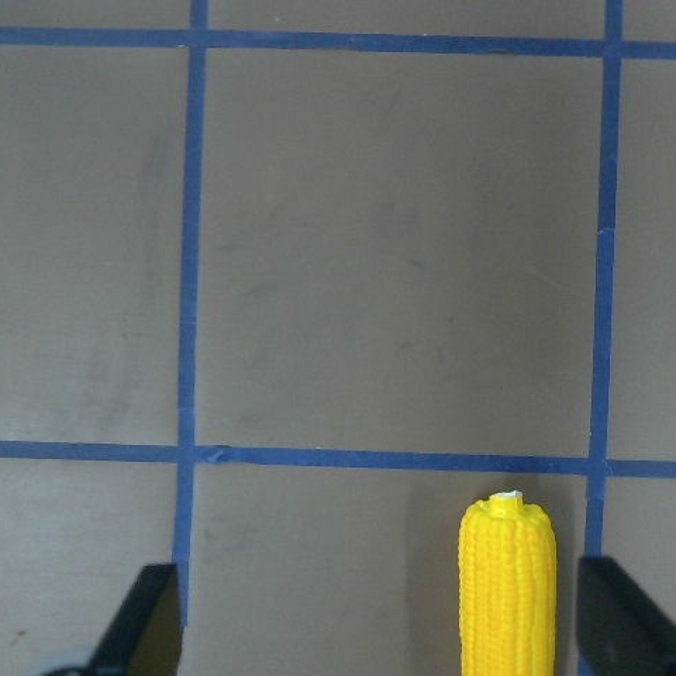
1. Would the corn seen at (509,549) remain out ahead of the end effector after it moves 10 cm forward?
yes
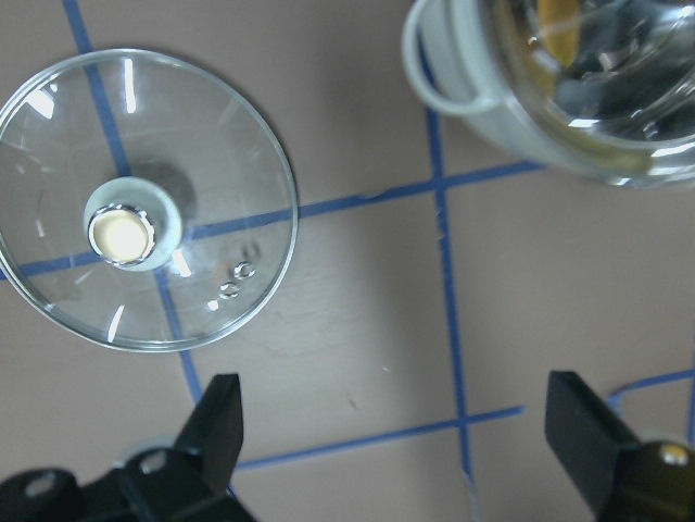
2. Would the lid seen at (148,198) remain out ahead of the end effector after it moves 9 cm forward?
yes
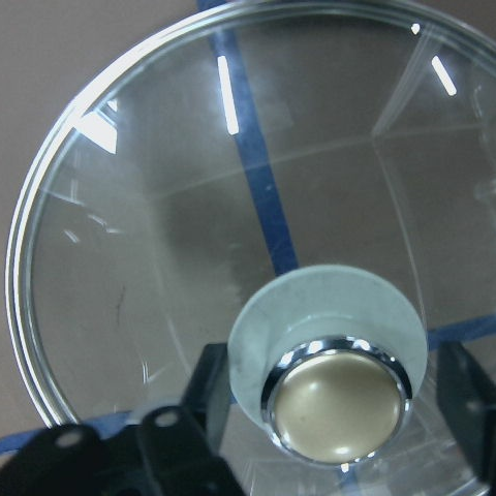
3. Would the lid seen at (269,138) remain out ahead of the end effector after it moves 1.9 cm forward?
yes
